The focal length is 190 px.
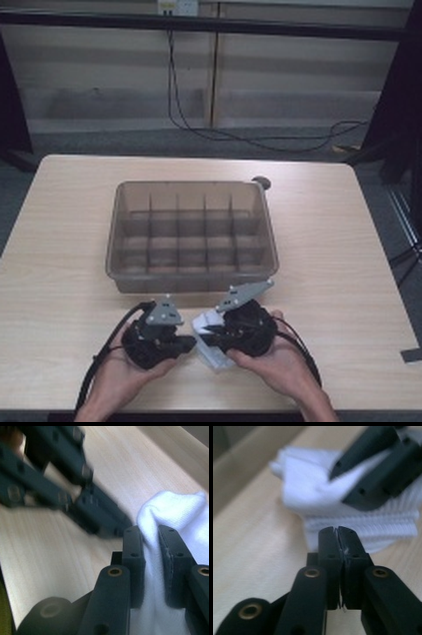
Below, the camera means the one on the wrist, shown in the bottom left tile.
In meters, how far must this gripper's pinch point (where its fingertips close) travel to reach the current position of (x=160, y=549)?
0.027

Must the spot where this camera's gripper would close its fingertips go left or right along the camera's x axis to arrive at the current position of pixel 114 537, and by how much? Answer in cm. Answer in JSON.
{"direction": "left", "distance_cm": 1.9}

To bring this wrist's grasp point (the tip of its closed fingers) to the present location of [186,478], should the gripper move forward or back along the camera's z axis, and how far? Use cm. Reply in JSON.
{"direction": "forward", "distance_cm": 4.4}

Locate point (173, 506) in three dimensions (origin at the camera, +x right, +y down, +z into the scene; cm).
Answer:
(3.3, -1.1, 8.7)

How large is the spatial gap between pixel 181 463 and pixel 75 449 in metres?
0.097

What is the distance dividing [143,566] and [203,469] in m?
0.127

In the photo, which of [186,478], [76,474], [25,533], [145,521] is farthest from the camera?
[25,533]

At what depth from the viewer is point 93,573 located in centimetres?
14.4

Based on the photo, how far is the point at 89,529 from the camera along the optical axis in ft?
0.422

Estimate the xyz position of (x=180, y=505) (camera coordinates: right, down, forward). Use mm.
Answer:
(36, -12, 85)

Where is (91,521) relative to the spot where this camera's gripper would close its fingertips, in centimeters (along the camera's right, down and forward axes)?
(-3.3, -1.2, 0.9)

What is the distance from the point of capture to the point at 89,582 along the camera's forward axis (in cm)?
14.2

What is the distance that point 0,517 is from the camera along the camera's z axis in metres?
0.195

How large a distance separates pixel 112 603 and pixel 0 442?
8.9cm

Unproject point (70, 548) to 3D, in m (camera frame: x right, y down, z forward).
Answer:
(-0.027, 0.014, 0.159)

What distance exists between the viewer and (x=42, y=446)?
0.116 m

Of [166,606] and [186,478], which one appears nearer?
[166,606]

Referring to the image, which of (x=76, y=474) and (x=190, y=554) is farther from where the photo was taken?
(x=76, y=474)

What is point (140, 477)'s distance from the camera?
0.552 ft

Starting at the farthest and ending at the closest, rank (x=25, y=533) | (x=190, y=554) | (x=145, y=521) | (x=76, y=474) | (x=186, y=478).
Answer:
(x=25, y=533)
(x=186, y=478)
(x=76, y=474)
(x=145, y=521)
(x=190, y=554)

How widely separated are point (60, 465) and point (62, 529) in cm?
6.2

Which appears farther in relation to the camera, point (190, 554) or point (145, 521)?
point (145, 521)

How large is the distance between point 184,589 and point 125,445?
0.163 metres

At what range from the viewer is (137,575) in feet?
0.236

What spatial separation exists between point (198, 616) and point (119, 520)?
7.5 cm

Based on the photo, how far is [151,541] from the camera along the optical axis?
0.280ft

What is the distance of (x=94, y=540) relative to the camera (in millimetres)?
155
